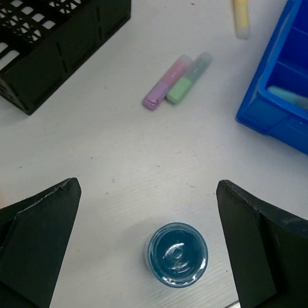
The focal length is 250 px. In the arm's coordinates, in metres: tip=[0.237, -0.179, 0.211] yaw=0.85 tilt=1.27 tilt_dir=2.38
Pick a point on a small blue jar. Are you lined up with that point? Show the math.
Small blue jar: pixel (176, 255)
Spot straight below the gripper: (130, 225)
Error right in the picture ≈ 0.044 m
Error up in the picture ≈ -0.038 m
Picture right, in the arm's axes = (cos(yaw), sin(yaw)) = (cos(0.85), sin(0.85)) = (0.660, 0.751)
Picture up, in the arm's axes = (-sin(yaw), cos(yaw)) = (-0.751, 0.660)
Move = error right × picture right + error up × picture up = 0.044 × (0.660, 0.751) + (-0.038) × (-0.751, 0.660) = (0.058, 0.008) m
Goal = tip + move = (0.237, -0.179) + (0.058, 0.008) = (0.295, -0.171) m
Distance to move = √(0.058² + 0.008²) = 0.059 m
Lined up (within 0.02 m)? 0.059 ≥ 0.02, so no
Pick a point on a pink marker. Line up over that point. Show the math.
Pink marker: pixel (164, 82)
Spot straight below the gripper: (130, 225)
Error right in the picture ≈ 0.041 m
Error up in the picture ≈ 0.213 m
Picture right, in the arm's axes = (cos(yaw), sin(yaw)) = (cos(0.85), sin(0.85)) = (0.660, 0.751)
Picture up, in the arm's axes = (-sin(yaw), cos(yaw)) = (-0.751, 0.660)
Move = error right × picture right + error up × picture up = 0.041 × (0.660, 0.751) + 0.213 × (-0.751, 0.660) = (-0.133, 0.171) m
Goal = tip + move = (0.237, -0.179) + (-0.133, 0.171) = (0.104, -0.008) m
Distance to move = √((-0.133)² + 0.171²) = 0.217 m
Lined up already (within 0.02 m)? 0.217 ≥ 0.02, so no
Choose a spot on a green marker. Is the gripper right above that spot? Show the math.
Green marker: pixel (188, 78)
Spot straight below the gripper: (130, 225)
Error right in the picture ≈ 0.080 m
Error up in the picture ≈ 0.226 m
Picture right, in the arm's axes = (cos(yaw), sin(yaw)) = (cos(0.85), sin(0.85)) = (0.660, 0.751)
Picture up, in the arm's axes = (-sin(yaw), cos(yaw)) = (-0.751, 0.660)
Move = error right × picture right + error up × picture up = 0.080 × (0.660, 0.751) + 0.226 × (-0.751, 0.660) = (-0.117, 0.209) m
Goal = tip + move = (0.237, -0.179) + (-0.117, 0.209) = (0.120, 0.030) m
Distance to move = √((-0.117)² + 0.209²) = 0.240 m
Lined up (within 0.02 m)? 0.240 ≥ 0.02, so no
